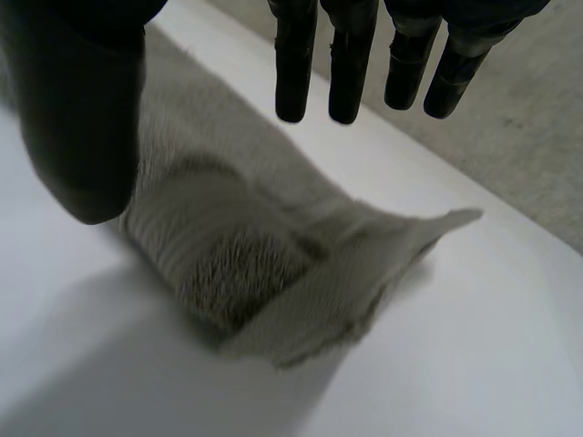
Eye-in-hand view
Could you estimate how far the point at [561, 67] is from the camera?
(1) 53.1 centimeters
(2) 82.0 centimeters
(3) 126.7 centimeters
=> 1
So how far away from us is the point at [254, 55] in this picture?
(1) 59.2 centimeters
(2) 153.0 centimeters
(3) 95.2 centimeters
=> 1
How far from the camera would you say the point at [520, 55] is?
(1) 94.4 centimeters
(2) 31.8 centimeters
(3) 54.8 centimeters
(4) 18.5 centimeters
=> 3
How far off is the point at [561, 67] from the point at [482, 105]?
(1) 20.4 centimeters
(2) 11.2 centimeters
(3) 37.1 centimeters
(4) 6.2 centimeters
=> 2
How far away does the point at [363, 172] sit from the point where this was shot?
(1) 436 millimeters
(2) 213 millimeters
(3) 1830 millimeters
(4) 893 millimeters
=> 1
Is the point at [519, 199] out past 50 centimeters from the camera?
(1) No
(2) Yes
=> 2
